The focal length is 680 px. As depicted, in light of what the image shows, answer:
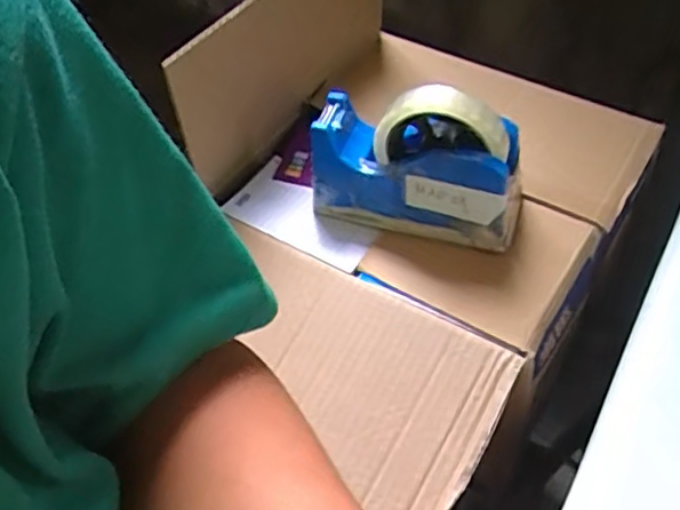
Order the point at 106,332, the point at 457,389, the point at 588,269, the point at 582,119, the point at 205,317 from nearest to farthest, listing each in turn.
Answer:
the point at 106,332, the point at 205,317, the point at 457,389, the point at 588,269, the point at 582,119

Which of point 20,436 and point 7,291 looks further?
point 20,436

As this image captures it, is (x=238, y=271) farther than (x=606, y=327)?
No

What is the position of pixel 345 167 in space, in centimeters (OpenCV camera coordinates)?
(0.5, -6.8, 52.8)

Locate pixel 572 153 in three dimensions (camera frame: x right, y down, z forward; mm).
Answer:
(241, -105, 693)

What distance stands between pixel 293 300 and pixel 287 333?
28 millimetres

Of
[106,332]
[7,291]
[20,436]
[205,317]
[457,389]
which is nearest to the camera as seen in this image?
[7,291]

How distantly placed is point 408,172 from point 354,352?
0.455 feet

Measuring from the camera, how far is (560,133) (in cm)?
66.4

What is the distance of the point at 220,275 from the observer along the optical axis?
27.3 centimetres

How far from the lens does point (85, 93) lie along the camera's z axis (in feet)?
0.670

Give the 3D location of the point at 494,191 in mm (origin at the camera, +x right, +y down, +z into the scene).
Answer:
(111, -46, 483)

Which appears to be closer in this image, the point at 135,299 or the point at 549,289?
the point at 135,299

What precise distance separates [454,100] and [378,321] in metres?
0.168

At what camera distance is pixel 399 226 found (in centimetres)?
54.2

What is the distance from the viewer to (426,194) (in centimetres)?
50.8

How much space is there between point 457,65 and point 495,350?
33.3 cm

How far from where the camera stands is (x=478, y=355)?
18.48 inches

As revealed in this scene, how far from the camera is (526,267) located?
50.7cm

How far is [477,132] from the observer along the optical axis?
472mm

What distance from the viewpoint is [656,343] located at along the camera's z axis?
1.085ft

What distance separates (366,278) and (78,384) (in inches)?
12.23

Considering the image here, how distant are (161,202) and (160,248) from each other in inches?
0.65
